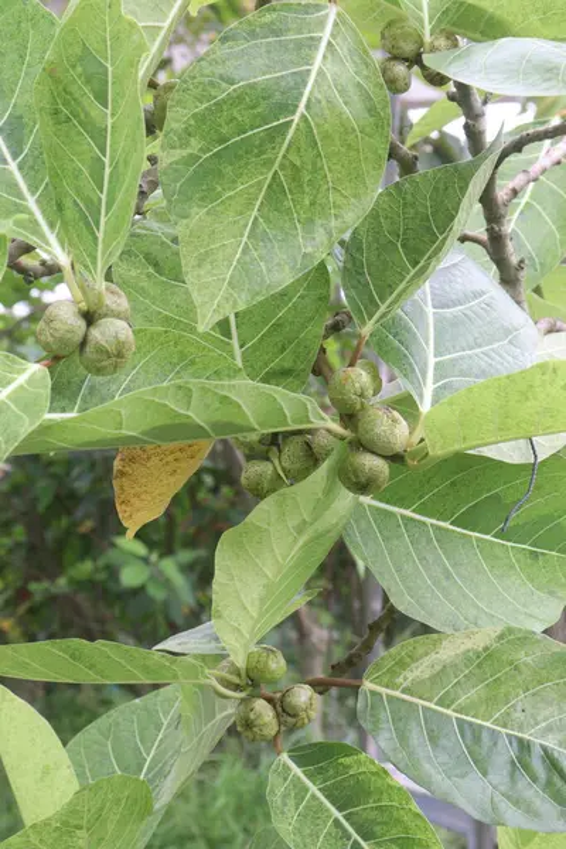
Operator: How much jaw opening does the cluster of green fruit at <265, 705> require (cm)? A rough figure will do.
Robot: 4 cm
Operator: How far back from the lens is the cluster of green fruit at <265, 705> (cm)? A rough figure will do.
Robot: 74 cm
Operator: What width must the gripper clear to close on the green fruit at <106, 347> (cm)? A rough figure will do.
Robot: 2 cm
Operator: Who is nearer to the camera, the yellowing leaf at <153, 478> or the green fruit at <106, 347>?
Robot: The green fruit
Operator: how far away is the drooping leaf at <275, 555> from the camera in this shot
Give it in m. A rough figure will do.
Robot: 0.66 m
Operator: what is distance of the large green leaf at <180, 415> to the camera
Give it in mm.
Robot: 583 mm
